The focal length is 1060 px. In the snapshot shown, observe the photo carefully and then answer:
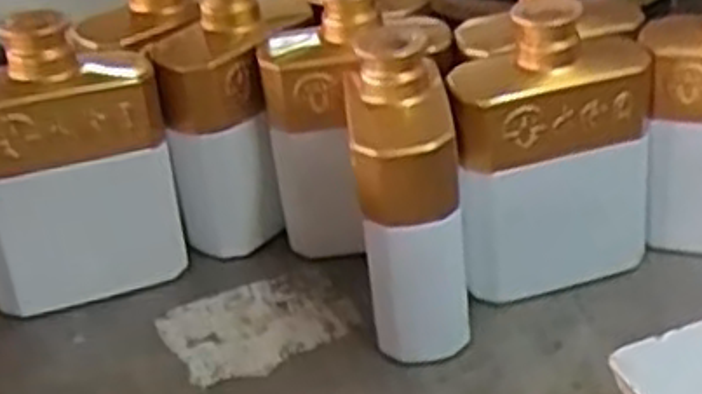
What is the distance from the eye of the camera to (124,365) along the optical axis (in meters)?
0.612

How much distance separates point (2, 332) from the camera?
0.652 meters

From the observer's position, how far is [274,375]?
1.913ft

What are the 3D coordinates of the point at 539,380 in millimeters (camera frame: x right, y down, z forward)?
(98, 96, 544)

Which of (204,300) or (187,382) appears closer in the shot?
(187,382)

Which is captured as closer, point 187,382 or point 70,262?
point 187,382

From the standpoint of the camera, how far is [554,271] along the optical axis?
1.959 ft

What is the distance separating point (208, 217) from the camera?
68.9 cm

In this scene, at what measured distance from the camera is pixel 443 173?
513mm

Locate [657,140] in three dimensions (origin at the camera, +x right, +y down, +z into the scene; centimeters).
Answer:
(16.6, -3.1, 56.3)

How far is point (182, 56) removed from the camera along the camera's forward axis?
64.0 cm

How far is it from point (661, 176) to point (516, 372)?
136 millimetres

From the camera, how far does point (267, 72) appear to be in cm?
62.2

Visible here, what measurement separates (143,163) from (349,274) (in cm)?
13.9

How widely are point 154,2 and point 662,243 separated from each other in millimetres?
339

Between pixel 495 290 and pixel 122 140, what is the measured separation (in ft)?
0.769

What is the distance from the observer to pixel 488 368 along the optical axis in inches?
21.93

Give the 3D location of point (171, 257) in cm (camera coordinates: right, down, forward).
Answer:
(-11.3, 3.9, 68.8)

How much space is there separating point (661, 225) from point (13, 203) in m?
0.377

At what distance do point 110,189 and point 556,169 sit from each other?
0.879ft
